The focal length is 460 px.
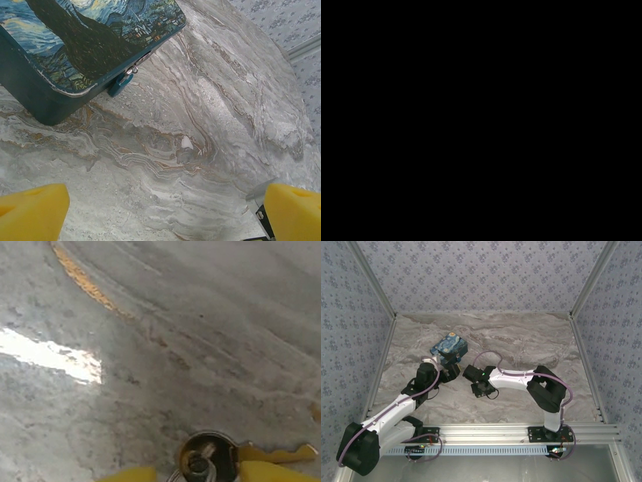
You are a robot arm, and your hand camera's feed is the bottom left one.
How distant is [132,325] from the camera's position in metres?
0.095

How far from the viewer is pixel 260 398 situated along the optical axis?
3.82 inches

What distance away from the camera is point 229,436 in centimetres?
10.1

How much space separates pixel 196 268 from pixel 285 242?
0.059 ft

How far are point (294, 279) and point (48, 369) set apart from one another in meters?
0.056

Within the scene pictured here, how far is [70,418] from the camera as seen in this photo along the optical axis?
10.5 cm

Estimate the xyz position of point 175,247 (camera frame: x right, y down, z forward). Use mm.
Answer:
(3, -22, 88)

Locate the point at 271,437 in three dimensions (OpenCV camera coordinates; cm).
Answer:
(2.4, 1.6, 10.0)

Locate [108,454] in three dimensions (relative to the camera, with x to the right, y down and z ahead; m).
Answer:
(-0.012, 0.021, 0.107)

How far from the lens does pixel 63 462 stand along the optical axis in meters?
0.110

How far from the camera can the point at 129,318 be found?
9.5cm

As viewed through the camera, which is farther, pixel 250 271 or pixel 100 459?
pixel 100 459

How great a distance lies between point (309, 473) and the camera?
102mm

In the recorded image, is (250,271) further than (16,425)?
No

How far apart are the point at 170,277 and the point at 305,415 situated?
0.135 feet

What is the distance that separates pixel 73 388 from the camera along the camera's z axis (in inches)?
4.03

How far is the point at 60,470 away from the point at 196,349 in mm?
44

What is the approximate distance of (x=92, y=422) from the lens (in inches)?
4.13

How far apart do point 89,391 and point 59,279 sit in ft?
0.083

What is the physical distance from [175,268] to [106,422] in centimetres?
3.8
